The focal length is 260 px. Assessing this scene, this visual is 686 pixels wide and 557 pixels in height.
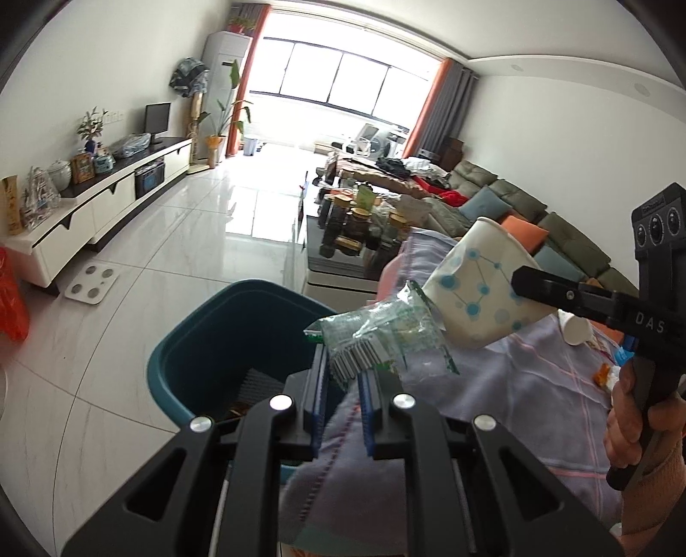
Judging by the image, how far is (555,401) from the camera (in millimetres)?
189

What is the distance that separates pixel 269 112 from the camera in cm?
351.3

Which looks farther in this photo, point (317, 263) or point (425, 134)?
point (425, 134)

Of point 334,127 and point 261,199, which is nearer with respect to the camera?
point 261,199

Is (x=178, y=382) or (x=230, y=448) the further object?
(x=178, y=382)

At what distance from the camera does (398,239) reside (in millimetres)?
997

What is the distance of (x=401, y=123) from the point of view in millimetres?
3931

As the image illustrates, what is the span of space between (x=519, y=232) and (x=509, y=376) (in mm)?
1825

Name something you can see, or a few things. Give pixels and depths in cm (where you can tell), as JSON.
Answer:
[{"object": "sofa", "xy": [515, 202], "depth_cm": 182.8}, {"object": "crushed paper cup", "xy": [480, 291], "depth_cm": 16.0}, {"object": "teal bin", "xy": [240, 339], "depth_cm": 29.9}, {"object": "crinkled clear-and-green wrapper", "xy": [377, 332]}]

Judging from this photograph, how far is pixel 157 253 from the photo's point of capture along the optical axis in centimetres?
116.5

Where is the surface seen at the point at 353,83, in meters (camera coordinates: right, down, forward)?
(0.140, -3.397, 3.499)

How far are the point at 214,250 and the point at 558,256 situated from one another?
6.953ft

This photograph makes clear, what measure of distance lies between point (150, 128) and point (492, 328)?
246.8 cm

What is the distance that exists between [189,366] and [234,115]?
3223mm

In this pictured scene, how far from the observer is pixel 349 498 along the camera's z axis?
10.4 cm

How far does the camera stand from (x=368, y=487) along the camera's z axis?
11.0 cm

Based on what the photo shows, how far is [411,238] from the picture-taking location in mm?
416

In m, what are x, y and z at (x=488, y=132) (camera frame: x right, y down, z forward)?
(1.722, -1.827, 2.426)
